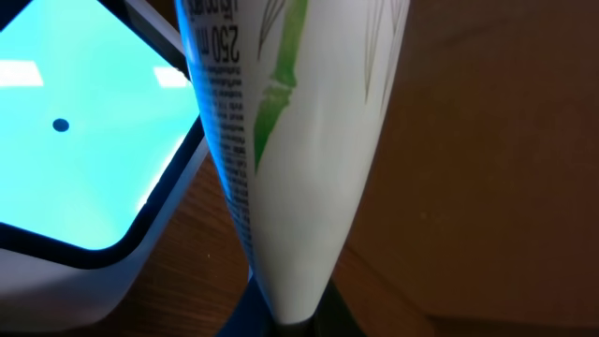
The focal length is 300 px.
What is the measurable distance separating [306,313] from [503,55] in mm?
196

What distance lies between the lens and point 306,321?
0.067m

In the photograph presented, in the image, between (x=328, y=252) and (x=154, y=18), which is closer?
(x=328, y=252)

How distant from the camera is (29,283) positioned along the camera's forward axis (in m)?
0.097

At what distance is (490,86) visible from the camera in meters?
0.200

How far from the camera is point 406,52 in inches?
7.62

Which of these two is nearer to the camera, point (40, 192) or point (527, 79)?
point (40, 192)

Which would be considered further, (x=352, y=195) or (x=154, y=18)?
(x=154, y=18)

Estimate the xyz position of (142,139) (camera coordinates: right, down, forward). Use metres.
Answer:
(-0.059, -0.011, 0.116)

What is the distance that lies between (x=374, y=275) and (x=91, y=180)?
0.421m

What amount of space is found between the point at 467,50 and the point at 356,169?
168mm

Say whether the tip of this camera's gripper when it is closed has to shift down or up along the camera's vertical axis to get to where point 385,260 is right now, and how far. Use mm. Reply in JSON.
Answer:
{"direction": "down", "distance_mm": 103}

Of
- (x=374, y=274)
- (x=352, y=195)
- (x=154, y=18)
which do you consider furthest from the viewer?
(x=374, y=274)

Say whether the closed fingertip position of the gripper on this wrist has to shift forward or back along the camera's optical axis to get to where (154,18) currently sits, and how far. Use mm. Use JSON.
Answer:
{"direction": "forward", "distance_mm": 22}

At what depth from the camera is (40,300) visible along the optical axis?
3.99 inches

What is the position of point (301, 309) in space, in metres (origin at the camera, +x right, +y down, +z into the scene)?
(0.001, 0.031, 0.067)

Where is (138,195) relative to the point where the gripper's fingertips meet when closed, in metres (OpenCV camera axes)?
(-0.061, -0.024, 0.023)

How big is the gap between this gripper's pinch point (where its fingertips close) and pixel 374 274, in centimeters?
39.3

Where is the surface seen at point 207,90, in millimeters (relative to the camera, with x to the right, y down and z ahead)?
(-18, -16, 62)

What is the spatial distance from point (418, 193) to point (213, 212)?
0.671 ft

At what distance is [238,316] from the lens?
0.200 ft

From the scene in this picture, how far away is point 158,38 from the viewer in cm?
11.8

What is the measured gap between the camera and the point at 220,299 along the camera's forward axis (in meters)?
0.222

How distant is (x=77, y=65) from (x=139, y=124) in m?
0.027

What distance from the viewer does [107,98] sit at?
4.20 inches

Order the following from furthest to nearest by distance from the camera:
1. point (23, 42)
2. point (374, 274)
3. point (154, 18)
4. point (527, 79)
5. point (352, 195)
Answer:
point (374, 274) > point (527, 79) > point (154, 18) > point (23, 42) > point (352, 195)

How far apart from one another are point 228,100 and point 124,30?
7.9 centimetres
